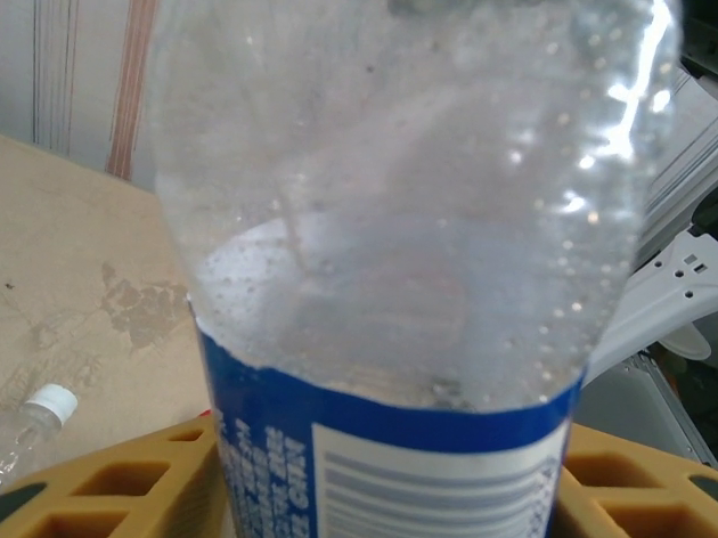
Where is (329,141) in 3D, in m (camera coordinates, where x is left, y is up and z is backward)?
(0.004, 0.016, -0.056)

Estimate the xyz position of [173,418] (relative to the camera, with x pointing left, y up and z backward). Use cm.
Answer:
(16.8, -13.6, -40.1)

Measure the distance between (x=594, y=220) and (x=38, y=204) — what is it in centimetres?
60.2

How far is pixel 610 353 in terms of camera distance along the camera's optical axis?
0.39m

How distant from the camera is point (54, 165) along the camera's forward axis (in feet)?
1.82

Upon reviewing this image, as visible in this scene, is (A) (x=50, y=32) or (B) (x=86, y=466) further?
(A) (x=50, y=32)

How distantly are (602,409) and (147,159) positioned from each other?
810mm

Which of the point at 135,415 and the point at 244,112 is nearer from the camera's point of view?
the point at 244,112

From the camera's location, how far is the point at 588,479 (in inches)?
2.84

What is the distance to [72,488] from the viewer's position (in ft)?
0.21

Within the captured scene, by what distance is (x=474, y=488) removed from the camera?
0.161 ft

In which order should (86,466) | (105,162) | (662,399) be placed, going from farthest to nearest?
(662,399) → (105,162) → (86,466)

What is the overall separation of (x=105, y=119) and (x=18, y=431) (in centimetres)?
43.8

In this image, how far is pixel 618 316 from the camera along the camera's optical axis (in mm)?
384

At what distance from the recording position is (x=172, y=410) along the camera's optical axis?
1.331 ft

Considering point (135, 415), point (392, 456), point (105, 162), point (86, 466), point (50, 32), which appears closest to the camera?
point (392, 456)

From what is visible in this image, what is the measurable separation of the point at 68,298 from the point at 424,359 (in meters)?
0.49

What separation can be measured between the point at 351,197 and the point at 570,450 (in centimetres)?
5.4

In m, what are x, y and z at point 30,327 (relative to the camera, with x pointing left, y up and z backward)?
(0.301, -0.054, -0.401)

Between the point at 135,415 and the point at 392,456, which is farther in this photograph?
the point at 135,415

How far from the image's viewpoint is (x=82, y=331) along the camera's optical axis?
1.379 ft

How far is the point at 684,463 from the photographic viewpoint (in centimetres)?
6.6

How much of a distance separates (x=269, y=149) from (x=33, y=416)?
1.270 ft
